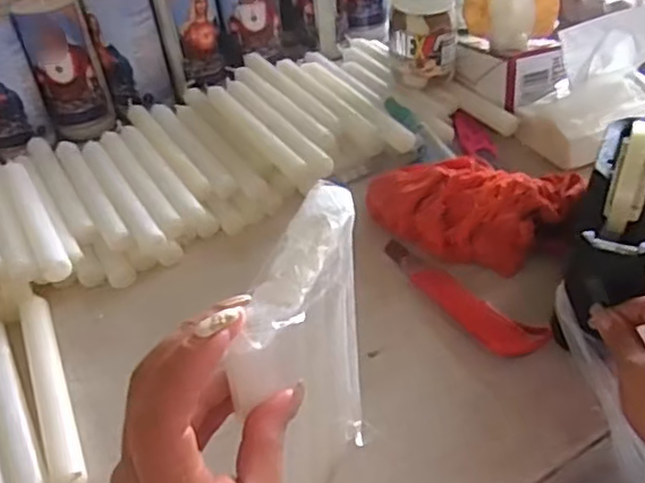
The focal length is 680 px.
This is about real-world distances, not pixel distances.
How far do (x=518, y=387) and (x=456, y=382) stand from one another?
45mm

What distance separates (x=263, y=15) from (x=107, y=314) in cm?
44.5

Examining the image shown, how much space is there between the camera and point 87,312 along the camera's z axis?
584mm

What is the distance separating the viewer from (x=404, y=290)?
558mm

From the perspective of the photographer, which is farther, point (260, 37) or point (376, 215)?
point (260, 37)

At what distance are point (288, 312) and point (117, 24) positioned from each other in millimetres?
608

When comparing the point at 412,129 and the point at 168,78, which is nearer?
the point at 412,129

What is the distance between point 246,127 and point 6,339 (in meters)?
0.307

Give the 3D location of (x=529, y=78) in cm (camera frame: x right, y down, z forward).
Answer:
(23.1, -18.1, 75.1)

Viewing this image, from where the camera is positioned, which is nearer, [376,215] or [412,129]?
[376,215]

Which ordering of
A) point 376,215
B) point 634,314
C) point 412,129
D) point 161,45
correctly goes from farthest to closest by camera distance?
point 161,45, point 412,129, point 376,215, point 634,314

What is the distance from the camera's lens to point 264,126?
0.708 meters

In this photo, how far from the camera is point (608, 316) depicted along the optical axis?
446 mm

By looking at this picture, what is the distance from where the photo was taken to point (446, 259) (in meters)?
0.581

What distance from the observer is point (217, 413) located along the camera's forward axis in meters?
0.313

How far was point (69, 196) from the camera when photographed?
66.8cm

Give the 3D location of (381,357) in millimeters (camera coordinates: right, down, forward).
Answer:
(45, 89, 519)

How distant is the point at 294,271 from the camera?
0.301m

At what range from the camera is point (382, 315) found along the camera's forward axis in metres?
0.543

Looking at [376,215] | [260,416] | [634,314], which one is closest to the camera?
[260,416]

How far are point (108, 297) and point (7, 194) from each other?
0.149 meters

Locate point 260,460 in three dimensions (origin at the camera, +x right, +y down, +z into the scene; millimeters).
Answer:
(-26, 90, 278)

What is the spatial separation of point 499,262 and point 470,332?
81 millimetres
